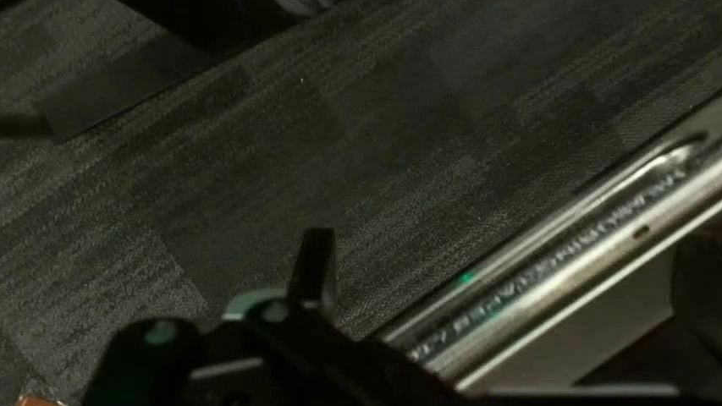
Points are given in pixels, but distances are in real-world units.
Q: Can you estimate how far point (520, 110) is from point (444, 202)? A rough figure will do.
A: 21cm
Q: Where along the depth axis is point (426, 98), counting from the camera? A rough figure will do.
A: 107cm
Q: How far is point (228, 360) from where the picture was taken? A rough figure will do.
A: 11cm
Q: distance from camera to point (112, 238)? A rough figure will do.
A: 110cm
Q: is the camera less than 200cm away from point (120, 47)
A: yes
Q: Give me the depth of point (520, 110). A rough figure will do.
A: 106cm
